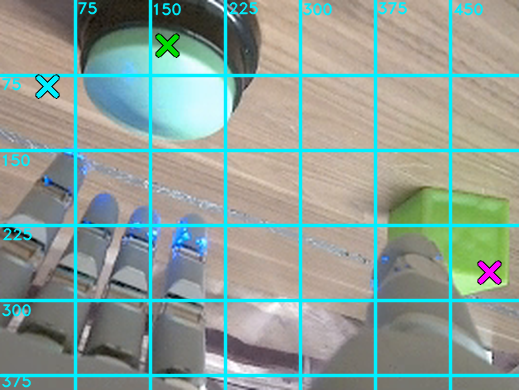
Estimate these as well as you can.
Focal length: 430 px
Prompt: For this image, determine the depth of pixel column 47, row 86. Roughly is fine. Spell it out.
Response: twenty-five centimetres

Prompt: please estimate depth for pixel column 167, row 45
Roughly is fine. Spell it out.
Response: seventeen centimetres

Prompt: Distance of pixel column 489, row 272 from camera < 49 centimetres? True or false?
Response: true

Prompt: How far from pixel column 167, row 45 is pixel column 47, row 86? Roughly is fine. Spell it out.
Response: twelve centimetres

